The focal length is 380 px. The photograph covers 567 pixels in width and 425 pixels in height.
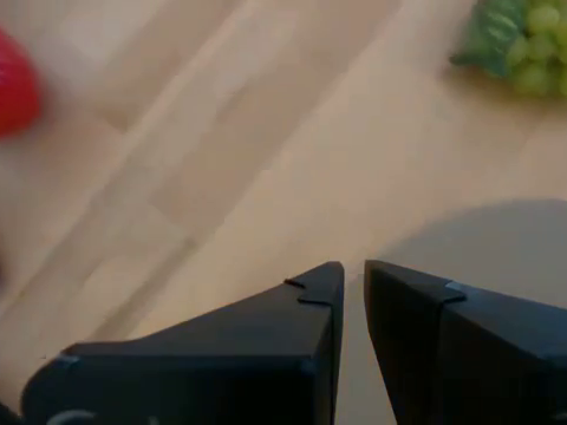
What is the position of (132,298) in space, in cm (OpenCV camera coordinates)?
(-10.4, 6.0, 27.5)

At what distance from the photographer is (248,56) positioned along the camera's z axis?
29.4 cm

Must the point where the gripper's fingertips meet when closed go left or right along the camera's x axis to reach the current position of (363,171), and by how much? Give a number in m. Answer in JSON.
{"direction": "right", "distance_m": 0.041}

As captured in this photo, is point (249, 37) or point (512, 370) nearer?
point (512, 370)

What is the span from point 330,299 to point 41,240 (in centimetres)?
27.3

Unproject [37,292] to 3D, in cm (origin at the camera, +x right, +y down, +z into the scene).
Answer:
(-17.0, 5.5, 27.7)

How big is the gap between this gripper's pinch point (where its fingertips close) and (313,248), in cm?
16.7

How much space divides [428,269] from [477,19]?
0.601ft

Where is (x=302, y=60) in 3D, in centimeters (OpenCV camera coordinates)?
(1.5, -11.6, 29.3)

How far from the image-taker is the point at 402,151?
282 mm

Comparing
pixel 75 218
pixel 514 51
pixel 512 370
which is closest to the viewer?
pixel 512 370

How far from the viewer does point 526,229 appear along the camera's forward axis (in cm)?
27.0

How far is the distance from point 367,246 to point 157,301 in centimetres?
15.4

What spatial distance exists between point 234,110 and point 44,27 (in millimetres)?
156

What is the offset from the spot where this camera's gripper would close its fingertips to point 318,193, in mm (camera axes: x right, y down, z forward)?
(7, -34, 172)

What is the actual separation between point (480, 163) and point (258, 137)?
0.169 metres

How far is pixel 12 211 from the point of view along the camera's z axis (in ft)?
0.932

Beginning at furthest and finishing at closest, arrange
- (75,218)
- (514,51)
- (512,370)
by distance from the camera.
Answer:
(75,218) → (514,51) → (512,370)

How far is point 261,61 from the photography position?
0.962ft

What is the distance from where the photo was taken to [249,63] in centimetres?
29.3

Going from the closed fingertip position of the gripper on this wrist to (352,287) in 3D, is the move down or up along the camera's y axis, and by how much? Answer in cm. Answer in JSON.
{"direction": "down", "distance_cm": 3.4}

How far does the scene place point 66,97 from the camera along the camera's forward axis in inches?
11.55

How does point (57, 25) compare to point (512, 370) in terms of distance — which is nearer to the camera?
point (512, 370)

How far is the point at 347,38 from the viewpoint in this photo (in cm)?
29.4

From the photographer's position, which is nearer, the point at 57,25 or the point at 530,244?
the point at 530,244

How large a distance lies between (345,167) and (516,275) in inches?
5.88

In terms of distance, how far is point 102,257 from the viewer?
0.279 metres
